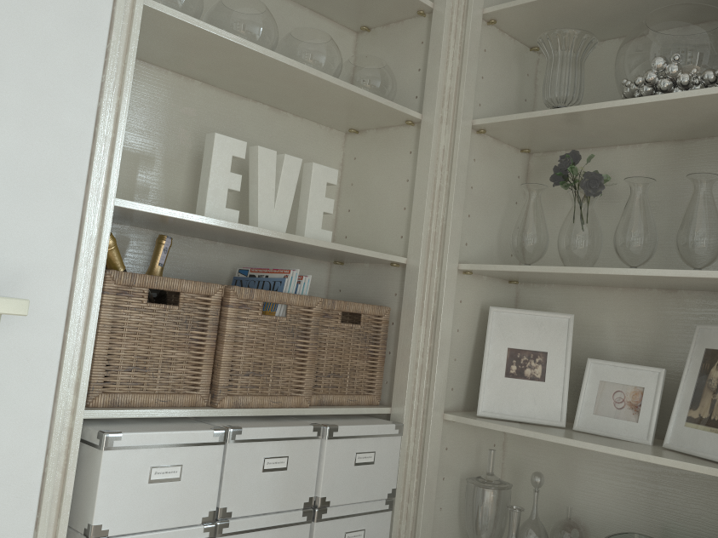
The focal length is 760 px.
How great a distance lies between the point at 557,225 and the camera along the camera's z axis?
2244 mm

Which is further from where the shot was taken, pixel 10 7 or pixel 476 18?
pixel 476 18

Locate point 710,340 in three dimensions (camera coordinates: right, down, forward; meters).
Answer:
(0.83, 0.17, 1.75)

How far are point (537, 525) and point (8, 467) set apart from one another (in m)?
1.35

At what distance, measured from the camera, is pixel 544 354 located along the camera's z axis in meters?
2.04

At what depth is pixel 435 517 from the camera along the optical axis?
81.3 inches

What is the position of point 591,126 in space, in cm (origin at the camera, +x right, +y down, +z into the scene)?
(62, -38, 198)

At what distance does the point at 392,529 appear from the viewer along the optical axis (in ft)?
6.53

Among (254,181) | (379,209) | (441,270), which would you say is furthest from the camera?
(379,209)

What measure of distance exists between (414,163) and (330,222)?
1.14 ft

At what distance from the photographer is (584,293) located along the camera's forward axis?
215cm

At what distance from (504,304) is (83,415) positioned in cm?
129

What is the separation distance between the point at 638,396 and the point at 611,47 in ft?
3.36

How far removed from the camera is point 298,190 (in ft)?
7.31

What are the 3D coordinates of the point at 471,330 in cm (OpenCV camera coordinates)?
(32, 18, 216)

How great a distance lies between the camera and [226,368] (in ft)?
5.51

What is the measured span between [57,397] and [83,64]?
0.60 m

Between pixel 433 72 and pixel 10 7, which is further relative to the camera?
pixel 433 72

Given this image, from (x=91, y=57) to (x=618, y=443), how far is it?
141 cm

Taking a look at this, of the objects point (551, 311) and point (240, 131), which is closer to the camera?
point (240, 131)

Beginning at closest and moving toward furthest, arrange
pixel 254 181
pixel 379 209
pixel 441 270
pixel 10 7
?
pixel 10 7
pixel 254 181
pixel 441 270
pixel 379 209

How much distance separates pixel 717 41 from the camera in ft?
5.56

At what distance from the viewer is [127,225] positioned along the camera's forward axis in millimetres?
1848
